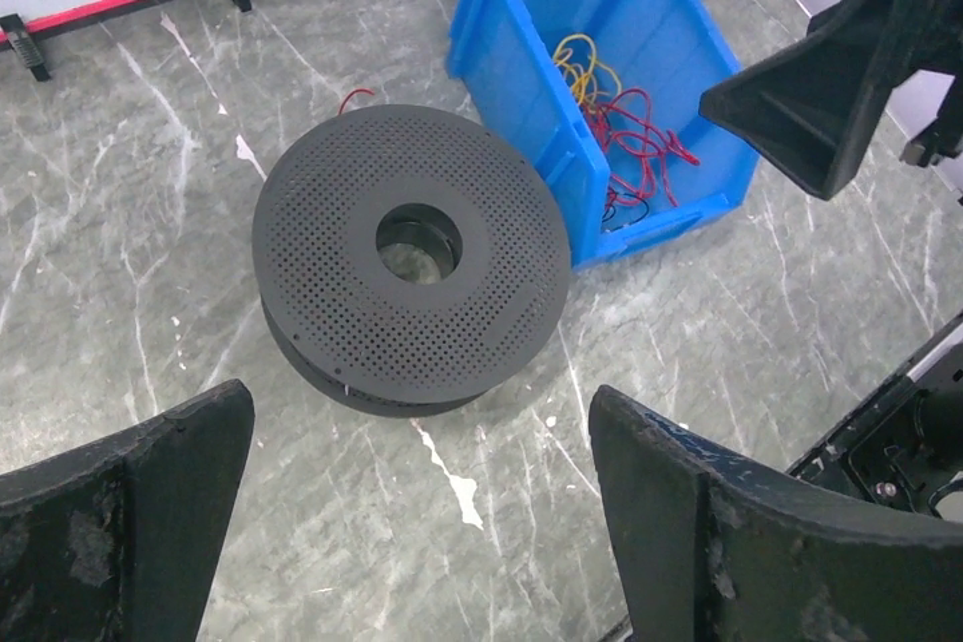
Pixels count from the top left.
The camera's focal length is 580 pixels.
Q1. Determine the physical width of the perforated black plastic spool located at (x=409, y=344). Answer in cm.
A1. 19.9 centimeters

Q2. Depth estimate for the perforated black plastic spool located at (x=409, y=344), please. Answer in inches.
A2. 13.3 inches

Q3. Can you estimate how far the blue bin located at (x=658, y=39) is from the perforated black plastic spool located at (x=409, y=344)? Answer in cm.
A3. 31.9 centimeters

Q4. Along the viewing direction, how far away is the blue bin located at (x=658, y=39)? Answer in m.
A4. 0.446 meters

